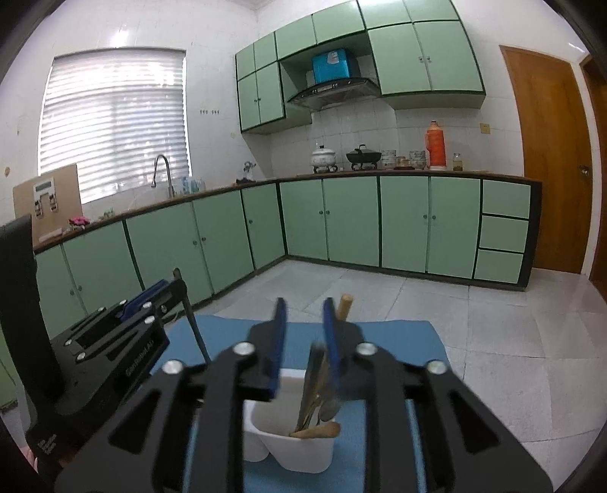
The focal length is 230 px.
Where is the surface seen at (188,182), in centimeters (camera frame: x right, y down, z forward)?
(-104.4, -59.7, 184.6)

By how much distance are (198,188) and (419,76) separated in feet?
6.66

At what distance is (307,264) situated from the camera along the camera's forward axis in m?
2.12

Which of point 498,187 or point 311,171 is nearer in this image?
point 498,187

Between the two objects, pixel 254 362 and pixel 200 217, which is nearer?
pixel 254 362

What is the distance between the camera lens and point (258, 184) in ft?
6.19

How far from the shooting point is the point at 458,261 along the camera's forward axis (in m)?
1.35

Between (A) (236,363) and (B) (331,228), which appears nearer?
(A) (236,363)

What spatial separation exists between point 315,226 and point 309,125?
1.16 metres

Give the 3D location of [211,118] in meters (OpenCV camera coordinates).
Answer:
(-0.931, -1.308, 1.937)

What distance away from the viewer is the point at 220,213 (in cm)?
160.1

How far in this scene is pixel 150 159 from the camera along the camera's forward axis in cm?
153.9

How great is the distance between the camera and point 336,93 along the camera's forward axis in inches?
63.45

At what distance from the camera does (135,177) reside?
4.791ft

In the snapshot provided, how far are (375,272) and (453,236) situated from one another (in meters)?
0.69

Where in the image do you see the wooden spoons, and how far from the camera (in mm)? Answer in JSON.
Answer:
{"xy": [318, 430], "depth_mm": 126}

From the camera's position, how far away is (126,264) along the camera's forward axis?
42.49 inches

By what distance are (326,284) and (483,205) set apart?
125.1cm
